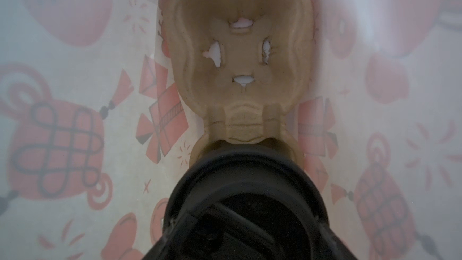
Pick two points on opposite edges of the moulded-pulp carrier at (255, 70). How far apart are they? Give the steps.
Physical size ≈ 9.0 cm
Edges: (172, 70), (311, 70)
Size in the image = 311 − 172 = 139 px
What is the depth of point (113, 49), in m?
0.096
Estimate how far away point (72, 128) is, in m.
0.079
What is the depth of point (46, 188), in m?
0.070
